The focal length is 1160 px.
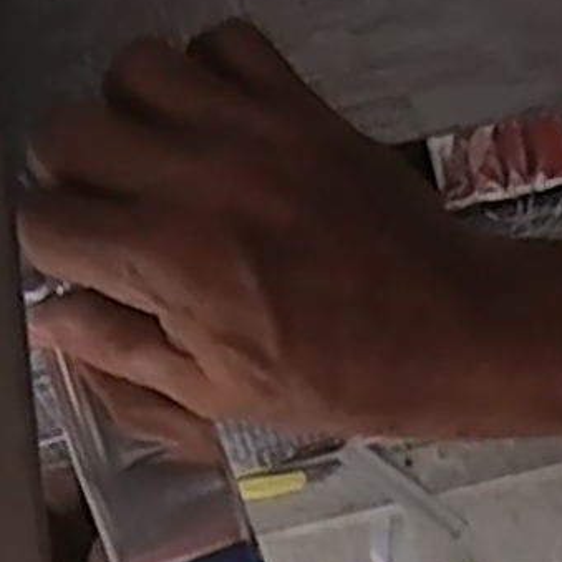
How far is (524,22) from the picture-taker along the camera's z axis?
1.318ft

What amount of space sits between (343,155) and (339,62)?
7.3 centimetres

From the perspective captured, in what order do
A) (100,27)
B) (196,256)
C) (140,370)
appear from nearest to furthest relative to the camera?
(196,256), (140,370), (100,27)

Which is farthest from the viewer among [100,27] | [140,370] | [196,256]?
[100,27]

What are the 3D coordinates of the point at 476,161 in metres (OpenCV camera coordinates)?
(0.063, -0.039, 0.378)

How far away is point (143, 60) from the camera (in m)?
0.35

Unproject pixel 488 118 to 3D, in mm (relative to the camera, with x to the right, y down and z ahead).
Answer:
(67, -53, 379)

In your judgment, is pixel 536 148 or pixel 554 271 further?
pixel 536 148

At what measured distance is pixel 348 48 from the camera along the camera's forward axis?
0.40 meters

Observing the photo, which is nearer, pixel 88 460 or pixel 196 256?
pixel 196 256

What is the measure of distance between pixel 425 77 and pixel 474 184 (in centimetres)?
4.1

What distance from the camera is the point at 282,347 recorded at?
0.32 m

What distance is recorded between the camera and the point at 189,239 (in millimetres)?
311

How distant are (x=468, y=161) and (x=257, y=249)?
0.10 meters

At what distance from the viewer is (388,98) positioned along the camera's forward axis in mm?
387

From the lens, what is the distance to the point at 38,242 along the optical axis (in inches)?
13.02

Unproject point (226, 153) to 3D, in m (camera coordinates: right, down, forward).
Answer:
(-0.015, -0.034, 0.318)

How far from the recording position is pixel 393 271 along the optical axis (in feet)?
1.04

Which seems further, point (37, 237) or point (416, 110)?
point (416, 110)

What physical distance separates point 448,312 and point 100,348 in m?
0.11

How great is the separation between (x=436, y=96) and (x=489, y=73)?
20 mm

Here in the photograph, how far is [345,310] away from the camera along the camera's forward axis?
0.32m

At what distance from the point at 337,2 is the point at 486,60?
2.30 inches
